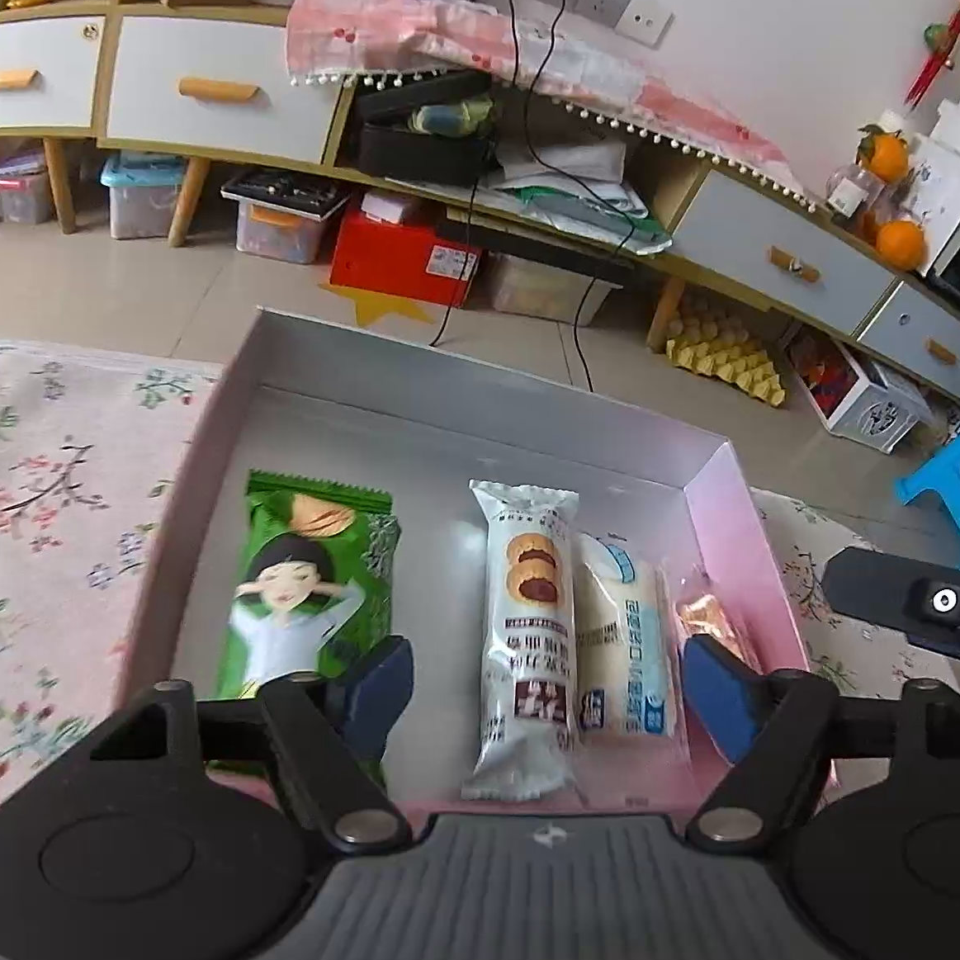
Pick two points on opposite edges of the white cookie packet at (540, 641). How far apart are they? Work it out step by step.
True size ≈ 3.2 cm
Edges: (486, 640), (575, 643)
Apparent size = √((575 - 486)² + (643 - 640)²) = 89 px
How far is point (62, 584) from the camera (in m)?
0.171
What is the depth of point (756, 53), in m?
0.890
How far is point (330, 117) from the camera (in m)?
0.691
